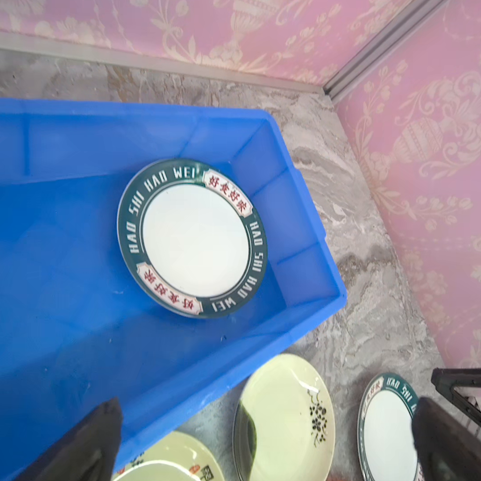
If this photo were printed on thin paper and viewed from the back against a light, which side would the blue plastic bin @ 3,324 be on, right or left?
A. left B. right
B
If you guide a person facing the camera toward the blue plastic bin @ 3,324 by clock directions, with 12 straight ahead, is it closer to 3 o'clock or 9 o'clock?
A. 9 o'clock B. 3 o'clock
B
